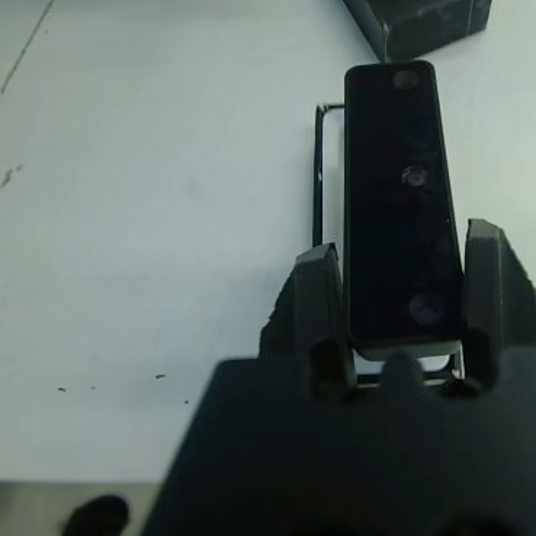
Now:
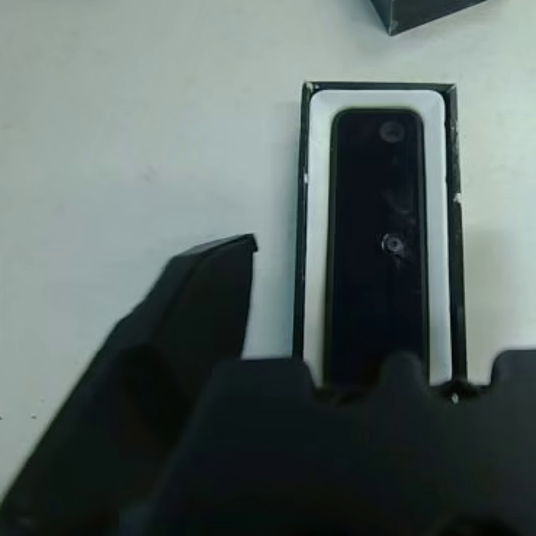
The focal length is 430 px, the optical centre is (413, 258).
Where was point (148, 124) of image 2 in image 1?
[193, 150]
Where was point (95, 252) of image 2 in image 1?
[148, 252]
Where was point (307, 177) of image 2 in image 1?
[321, 175]
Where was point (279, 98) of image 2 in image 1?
[296, 125]
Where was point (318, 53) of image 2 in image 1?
[328, 88]
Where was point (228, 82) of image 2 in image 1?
[256, 114]
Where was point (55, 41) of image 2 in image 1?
[118, 91]
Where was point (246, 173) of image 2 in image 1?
[271, 184]
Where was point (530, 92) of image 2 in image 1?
[505, 107]
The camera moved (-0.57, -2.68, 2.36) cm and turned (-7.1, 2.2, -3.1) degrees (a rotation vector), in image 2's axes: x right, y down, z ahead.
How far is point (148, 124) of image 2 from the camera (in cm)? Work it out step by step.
Same point in image 1: (193, 150)
Lens distortion: small
With the camera's turn undone = (193, 150) rotated by (7.1, -2.2, 3.1) degrees = (170, 75)
Parallax in y = 75 - 124 = -49 px
Pixels from centre = 75 - 258 = -183 px
Depth = (focal length * move down - pixels from centre * move ahead) / parallax = (430 * (-2.68) - (-183) * 2.36) / (-49) = (-1152.4 - (-431.88)) / (-49) = -720.52 / (-49) = 14.7 cm
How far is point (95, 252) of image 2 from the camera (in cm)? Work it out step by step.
Same point in image 1: (148, 252)
Lens distortion: small
With the camera's turn undone = (148, 252) rotated by (7.1, -2.2, 3.1) degrees = (124, 182)
Parallax in y = 182 - 252 = -70 px
Pixels from centre = 182 - 258 = -76 px
Depth = (focal length * move down - pixels from centre * move ahead) / parallax = (430 * (-2.68) - (-76) * 2.36) / (-70) = (-1152.4 - (-179.36)) / (-70) = -973.04 / (-70) = 13.9 cm
